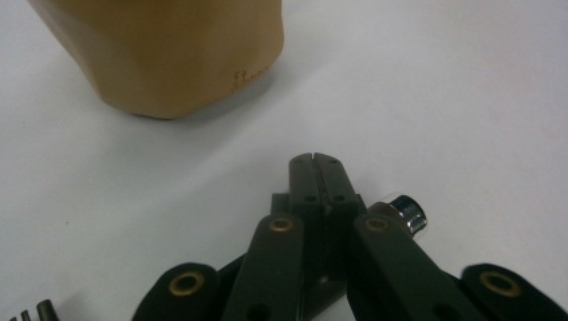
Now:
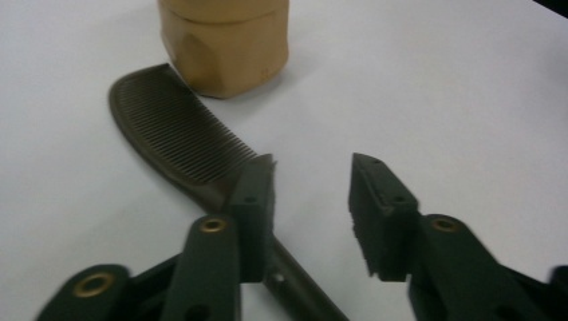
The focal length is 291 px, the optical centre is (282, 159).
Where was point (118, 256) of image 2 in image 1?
out of view
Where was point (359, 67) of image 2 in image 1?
[394, 57]
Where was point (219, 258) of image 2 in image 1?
on the gripper
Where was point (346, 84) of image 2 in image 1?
[374, 88]
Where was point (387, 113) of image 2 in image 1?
[436, 137]
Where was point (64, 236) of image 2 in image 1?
out of view
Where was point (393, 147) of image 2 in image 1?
[446, 201]
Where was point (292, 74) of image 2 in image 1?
[290, 70]
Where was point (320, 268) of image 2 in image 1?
out of view
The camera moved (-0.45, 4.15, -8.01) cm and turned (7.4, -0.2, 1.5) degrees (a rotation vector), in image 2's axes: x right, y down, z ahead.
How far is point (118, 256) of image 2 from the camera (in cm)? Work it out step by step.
In image 1: out of view, so can't triangulate
Estimated depth: about 13.6 cm
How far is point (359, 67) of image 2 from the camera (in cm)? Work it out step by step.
In image 1: (394, 57)
Lens distortion: small
Without the rotation = (394, 57) rotated by (-7.4, 0.2, -1.5) degrees = (389, 95)
Parallax in x = 389 - 359 = 30 px
Pixels from centre = 389 - 282 = 107 px
Depth = (focal length * move right - pixels from centre * move ahead) / parallax = (291 * (-0.45) - 107 * (-8.01)) / 30 = (-130.95 - (-857.07)) / 30 = 726.12 / 30 = 24.2 cm
